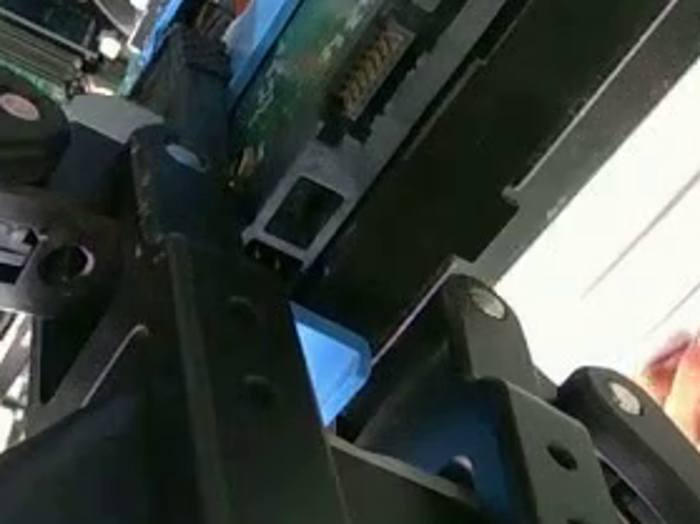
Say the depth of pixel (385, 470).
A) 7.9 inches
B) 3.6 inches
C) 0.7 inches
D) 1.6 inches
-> B) 3.6 inches
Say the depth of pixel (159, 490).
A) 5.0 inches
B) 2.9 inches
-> B) 2.9 inches
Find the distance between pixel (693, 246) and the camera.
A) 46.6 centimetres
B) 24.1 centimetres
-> A) 46.6 centimetres
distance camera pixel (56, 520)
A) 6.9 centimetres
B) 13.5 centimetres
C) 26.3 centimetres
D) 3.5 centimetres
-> A) 6.9 centimetres
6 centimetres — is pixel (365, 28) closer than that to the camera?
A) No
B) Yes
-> A) No
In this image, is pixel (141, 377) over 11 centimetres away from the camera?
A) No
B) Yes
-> A) No
